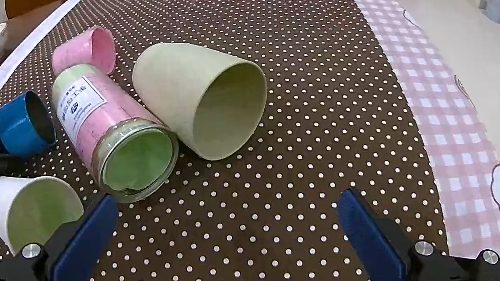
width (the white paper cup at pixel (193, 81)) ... 6.6 cm
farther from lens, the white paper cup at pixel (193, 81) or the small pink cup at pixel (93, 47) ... The small pink cup
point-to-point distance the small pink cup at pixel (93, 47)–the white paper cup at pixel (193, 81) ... 18.6 cm
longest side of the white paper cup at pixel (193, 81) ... 11.1 cm
